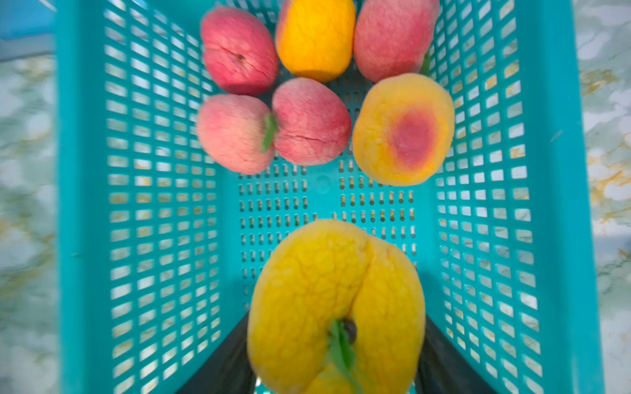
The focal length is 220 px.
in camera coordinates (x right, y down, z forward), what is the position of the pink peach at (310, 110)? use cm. -1.2, -5.3, 15.0
